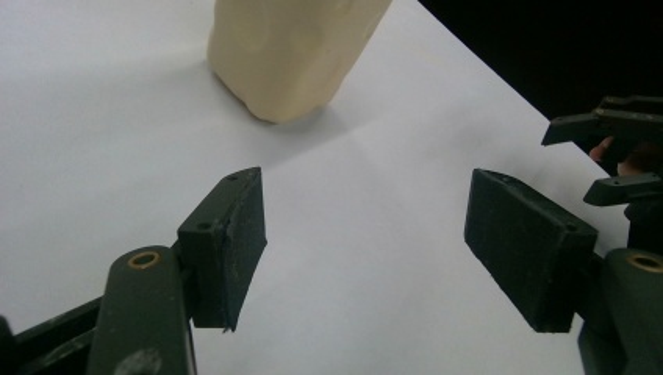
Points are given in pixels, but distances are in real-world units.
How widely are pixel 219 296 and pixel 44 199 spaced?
14.1 cm

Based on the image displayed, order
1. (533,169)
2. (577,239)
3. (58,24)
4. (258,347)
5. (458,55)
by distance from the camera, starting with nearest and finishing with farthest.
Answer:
1. (577,239)
2. (258,347)
3. (58,24)
4. (533,169)
5. (458,55)

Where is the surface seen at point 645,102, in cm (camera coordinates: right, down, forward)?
(25.9, -7.1, 27.9)

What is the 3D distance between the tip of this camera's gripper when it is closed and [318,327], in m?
0.102

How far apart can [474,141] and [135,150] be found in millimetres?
316

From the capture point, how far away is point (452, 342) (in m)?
0.213

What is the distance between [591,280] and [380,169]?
207 millimetres

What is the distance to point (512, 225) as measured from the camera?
0.086 m

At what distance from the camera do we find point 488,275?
26.0 cm

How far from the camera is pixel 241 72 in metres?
0.221

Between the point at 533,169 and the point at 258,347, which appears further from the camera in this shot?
the point at 533,169

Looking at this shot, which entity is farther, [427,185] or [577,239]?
[427,185]

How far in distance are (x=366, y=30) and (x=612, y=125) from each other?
225 millimetres

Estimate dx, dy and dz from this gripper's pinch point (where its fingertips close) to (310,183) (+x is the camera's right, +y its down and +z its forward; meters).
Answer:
(-0.024, -0.005, 0.122)

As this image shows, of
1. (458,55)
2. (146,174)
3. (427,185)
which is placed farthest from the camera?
(458,55)

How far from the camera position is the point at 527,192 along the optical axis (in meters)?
0.086

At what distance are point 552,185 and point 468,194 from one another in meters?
0.151

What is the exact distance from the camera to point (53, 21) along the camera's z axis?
0.706ft

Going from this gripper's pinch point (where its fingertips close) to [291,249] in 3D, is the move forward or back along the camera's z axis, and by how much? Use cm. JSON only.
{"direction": "forward", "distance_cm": 8.8}

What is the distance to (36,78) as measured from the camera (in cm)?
18.9

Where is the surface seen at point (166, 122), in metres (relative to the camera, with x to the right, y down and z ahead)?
(-0.103, -0.041, 0.211)

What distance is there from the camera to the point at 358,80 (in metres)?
0.330

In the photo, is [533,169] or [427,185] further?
[533,169]

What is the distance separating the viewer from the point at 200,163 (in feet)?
0.672

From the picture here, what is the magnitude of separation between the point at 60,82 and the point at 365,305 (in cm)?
22.0

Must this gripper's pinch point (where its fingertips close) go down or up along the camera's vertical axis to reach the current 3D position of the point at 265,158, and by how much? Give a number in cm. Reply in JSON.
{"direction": "up", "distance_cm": 2.2}

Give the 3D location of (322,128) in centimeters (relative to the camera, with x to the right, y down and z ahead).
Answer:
(-0.7, -4.7, 27.0)
